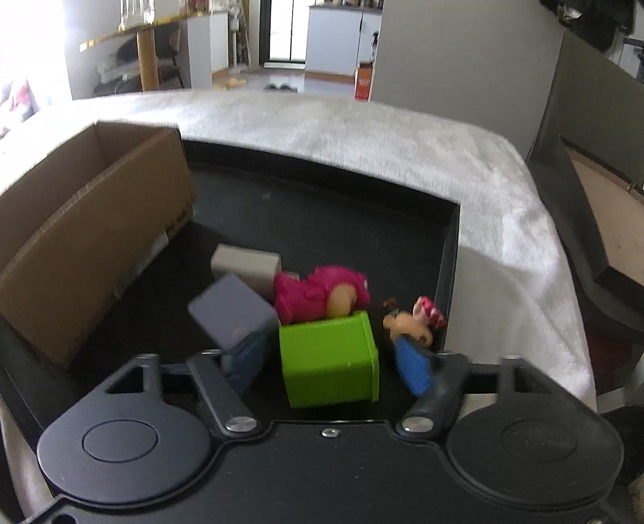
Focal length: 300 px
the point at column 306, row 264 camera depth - 0.235 m
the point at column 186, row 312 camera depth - 0.197 m
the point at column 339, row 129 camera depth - 0.461 m
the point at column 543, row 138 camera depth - 0.489 m
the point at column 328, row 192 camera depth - 0.298 m
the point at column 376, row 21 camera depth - 1.845 m
